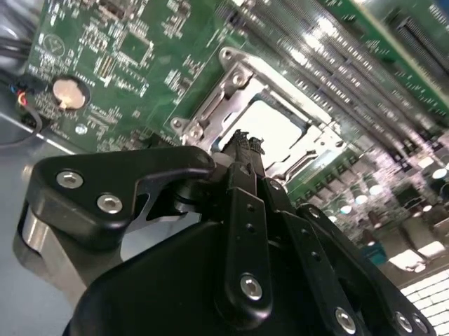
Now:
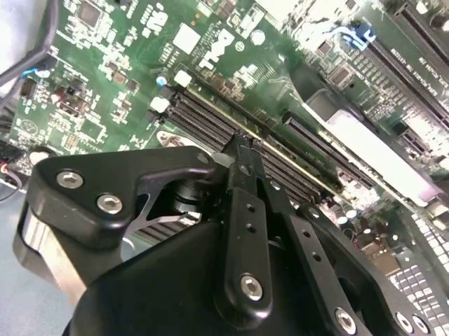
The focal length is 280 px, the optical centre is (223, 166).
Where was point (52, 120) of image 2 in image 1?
[85, 34]
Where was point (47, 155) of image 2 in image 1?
[74, 86]
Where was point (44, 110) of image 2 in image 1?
[75, 19]
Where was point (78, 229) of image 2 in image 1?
on the gripper
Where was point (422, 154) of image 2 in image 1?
out of view
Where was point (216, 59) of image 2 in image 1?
out of view
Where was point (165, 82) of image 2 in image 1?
out of view
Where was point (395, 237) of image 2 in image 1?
out of view
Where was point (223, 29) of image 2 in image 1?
out of view
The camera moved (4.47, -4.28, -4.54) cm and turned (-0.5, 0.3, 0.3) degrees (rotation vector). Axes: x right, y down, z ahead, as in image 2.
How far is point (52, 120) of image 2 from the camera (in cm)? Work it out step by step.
Same point in image 1: (85, 34)
Lens distortion: small
Corrected for the turn = (85, 34) rotated by (0.5, -0.3, -0.3) degrees = (82, 31)
Shift in y = 31 − 120 = -89 px
Pixels from centre = 31 − 166 = -135 px
Depth = (focal length × move down − pixels from centre × move ahead) / shift = (280 × (-4.28) − (-135) × (-4.54)) / (-89) = (-1198.4 − 612.9) / (-89) = -1811.3 / (-89) = 20.4 cm
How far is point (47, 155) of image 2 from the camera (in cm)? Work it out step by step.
Same point in image 1: (74, 86)
Lens distortion: small
Corrected for the turn = (74, 86) rotated by (0.5, -0.3, -0.3) degrees = (71, 84)
Shift in y = 84 − 155 = -71 px
Pixels from centre = 84 − 166 = -82 px
Depth = (focal length × move down − pixels from centre × move ahead) / shift = (280 × (-4.28) − (-82) × (-4.54)) / (-71) = (-1198.4 − 372.28) / (-71) = -1570.68 / (-71) = 22.1 cm
